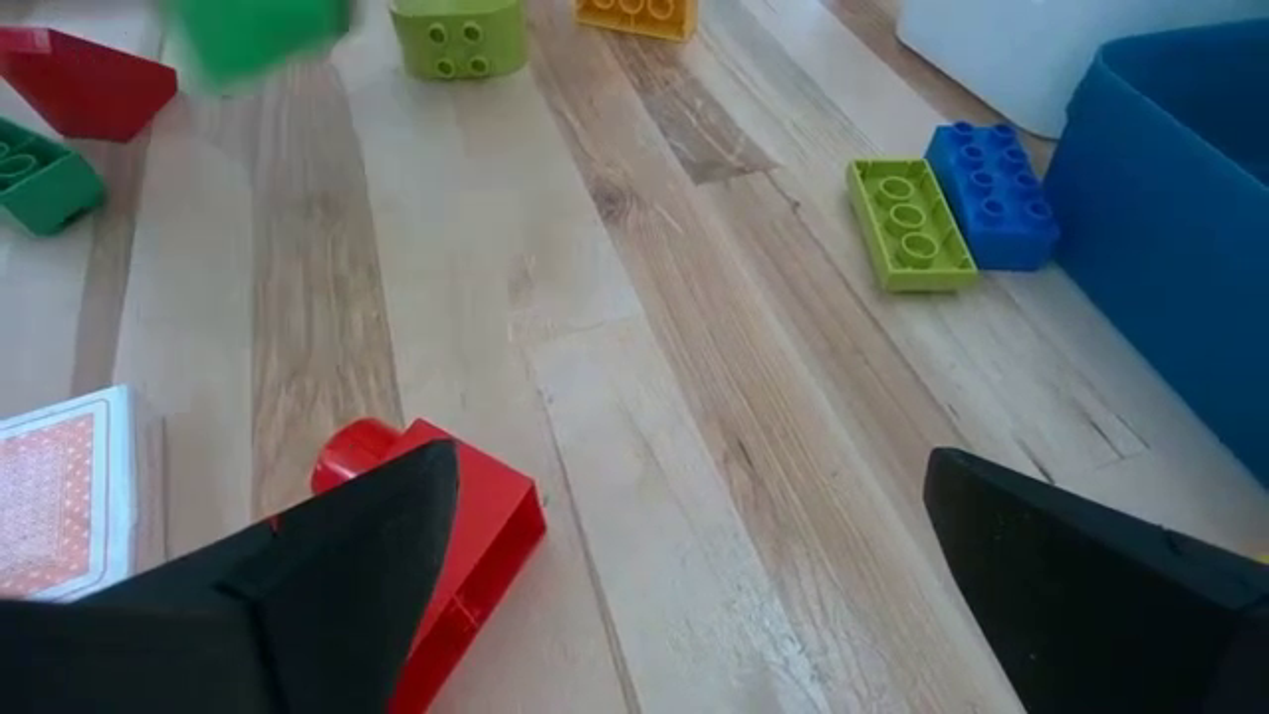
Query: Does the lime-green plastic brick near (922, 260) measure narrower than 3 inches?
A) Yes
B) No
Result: A
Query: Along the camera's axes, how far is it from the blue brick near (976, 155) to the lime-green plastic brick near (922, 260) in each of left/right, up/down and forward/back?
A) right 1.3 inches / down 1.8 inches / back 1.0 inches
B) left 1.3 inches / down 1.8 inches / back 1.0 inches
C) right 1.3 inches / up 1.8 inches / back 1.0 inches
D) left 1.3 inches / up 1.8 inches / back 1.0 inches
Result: B
